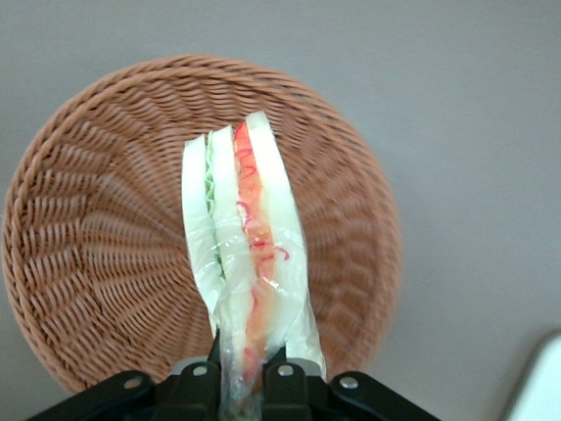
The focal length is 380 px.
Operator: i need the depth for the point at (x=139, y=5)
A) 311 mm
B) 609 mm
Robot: A) 311 mm
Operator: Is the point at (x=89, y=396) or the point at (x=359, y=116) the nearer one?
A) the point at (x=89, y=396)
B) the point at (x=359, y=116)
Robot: A) the point at (x=89, y=396)
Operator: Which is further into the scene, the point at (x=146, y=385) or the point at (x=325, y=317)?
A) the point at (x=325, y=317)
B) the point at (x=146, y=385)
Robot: A) the point at (x=325, y=317)
